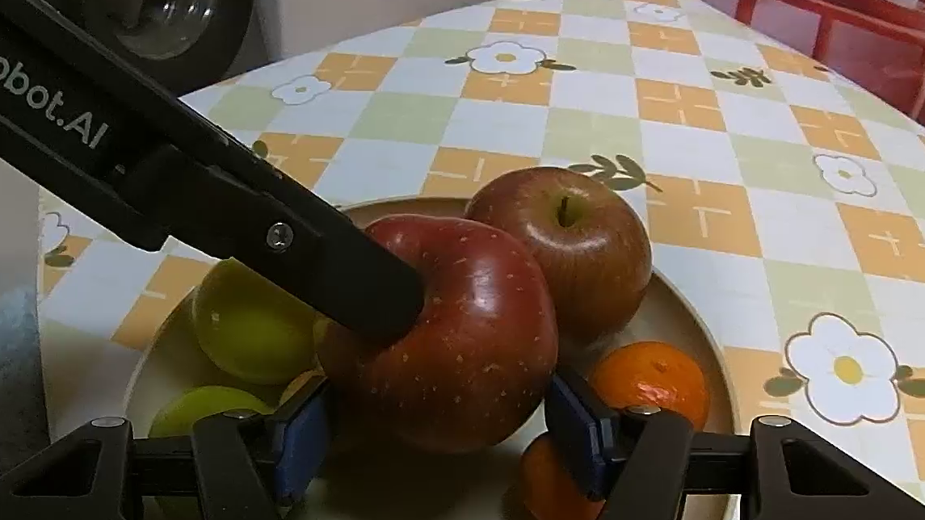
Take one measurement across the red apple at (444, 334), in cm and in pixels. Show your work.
True size ≈ 5.0 cm
Endpoints: (402, 439), (489, 227)
Apparent size = √((489 − 402)² + (439 − 227)²) = 229 px
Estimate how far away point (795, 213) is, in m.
0.27
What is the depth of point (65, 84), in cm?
6.3
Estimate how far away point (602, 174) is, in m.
0.30
